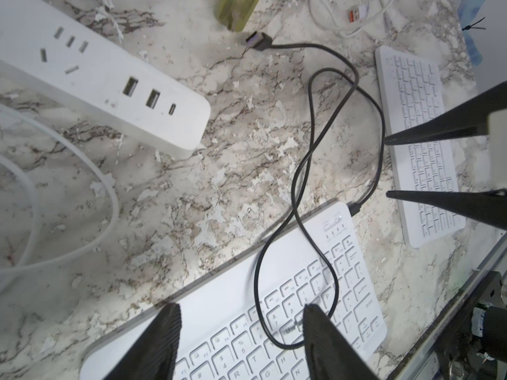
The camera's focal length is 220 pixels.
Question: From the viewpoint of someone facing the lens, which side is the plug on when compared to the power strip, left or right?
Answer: left

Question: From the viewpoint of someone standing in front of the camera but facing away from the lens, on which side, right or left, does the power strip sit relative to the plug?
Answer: left

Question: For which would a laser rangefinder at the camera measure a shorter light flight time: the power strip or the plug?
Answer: the power strip

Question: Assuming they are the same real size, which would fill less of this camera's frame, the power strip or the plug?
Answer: the plug

